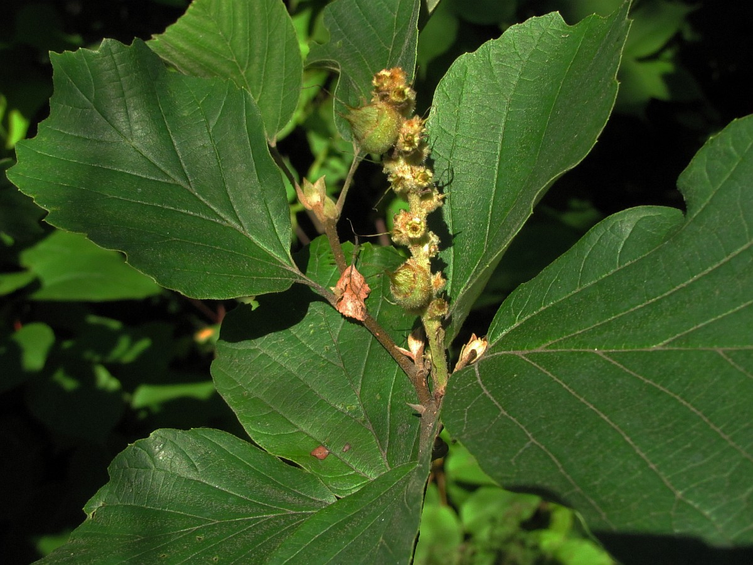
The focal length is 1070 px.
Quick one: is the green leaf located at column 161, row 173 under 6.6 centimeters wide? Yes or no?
yes
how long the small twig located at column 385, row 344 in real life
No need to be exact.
3 centimeters
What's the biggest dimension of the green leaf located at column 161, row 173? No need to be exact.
6 centimeters
